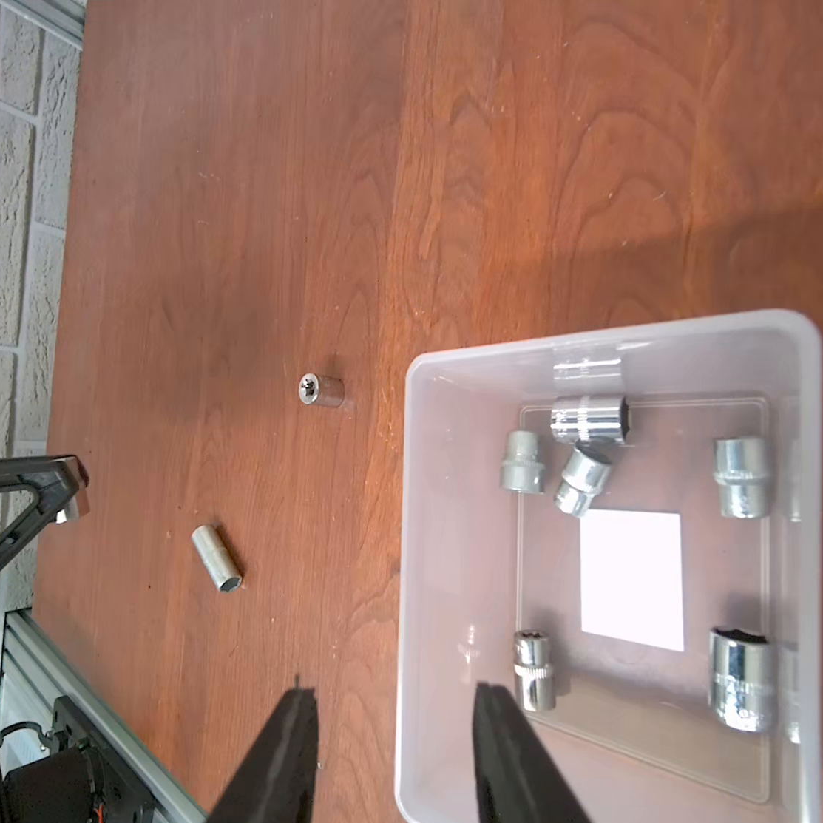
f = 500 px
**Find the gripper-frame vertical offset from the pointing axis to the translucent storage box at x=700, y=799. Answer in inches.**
Go 3.6 in down.

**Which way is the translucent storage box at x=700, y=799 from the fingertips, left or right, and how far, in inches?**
4.0 in to the right or so.

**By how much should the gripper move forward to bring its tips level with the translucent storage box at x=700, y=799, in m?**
Roughly 0.038 m ahead of the tips.

